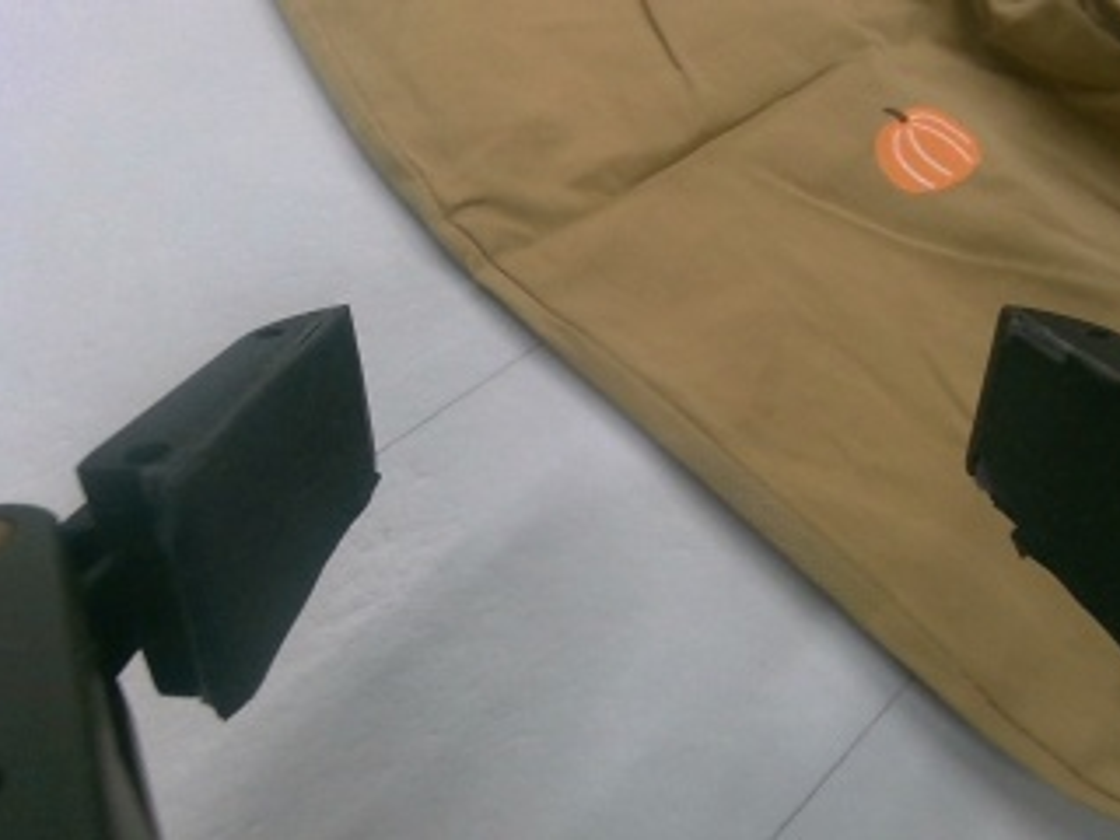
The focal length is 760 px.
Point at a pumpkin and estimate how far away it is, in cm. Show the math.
Location: (925, 145)
Endpoints: (876, 148), (978, 148)
Size in the image = 978 - 876 = 102 px
True size ≈ 2.4 cm
Depth = focal length * true size / size in the image = 760 * 2.4 / 102 = 17.9 cm
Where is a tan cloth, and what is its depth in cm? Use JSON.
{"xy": [628, 148], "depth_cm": 17.0}
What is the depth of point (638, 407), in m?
0.146
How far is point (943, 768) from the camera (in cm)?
12.1
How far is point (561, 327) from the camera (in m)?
0.151
